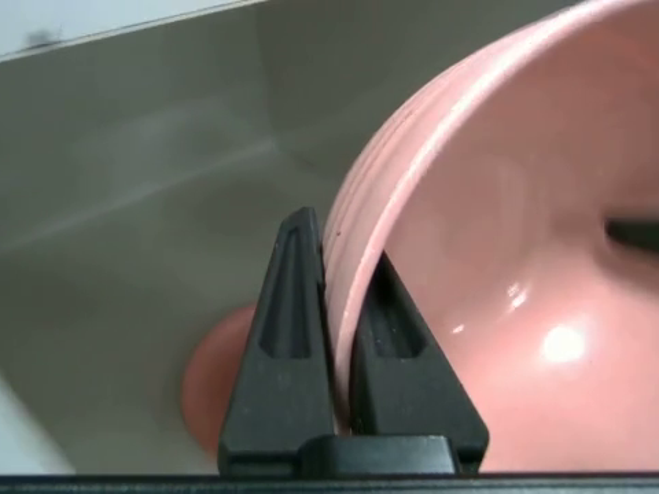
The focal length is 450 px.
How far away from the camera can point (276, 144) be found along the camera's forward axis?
678 mm

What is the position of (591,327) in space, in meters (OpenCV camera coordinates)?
(0.094, 0.029, 0.170)

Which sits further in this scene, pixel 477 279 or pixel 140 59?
pixel 140 59

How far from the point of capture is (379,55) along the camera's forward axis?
464mm

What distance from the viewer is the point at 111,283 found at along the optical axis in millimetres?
462

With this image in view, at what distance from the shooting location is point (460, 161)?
0.452ft

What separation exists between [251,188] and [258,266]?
0.16 m

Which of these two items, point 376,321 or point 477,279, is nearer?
point 376,321

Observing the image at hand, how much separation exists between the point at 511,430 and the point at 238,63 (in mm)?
564

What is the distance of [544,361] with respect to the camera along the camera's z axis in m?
0.17

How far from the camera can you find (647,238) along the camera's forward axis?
155mm

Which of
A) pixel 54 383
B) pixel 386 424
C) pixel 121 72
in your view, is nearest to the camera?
pixel 386 424

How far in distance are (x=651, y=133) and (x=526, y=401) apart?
0.09 meters

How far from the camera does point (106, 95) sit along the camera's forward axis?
1.641 ft

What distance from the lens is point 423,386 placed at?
0.234 feet

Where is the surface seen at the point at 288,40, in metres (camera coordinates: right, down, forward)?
(-0.050, -0.253, 0.558)

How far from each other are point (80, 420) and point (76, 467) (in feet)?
0.12

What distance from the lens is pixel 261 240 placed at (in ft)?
1.72

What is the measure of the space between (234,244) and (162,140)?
7.34 inches

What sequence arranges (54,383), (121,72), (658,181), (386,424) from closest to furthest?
(386,424) → (658,181) → (54,383) → (121,72)

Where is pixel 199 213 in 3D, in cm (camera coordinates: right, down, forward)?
(-16.6, -4.2, 56.8)

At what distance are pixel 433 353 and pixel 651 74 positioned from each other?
10.3 centimetres

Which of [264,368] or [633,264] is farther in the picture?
[633,264]
